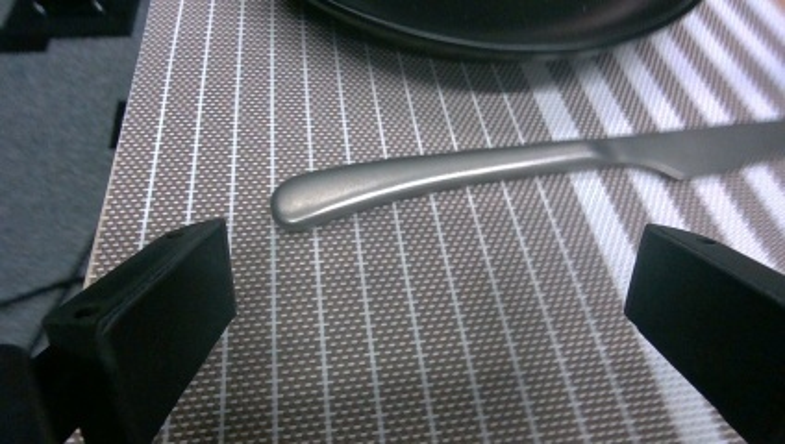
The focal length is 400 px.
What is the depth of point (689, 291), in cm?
7.6
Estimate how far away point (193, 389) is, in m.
0.100
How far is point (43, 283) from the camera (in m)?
0.735
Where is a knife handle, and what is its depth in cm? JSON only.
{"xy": [319, 197], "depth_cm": 12.9}
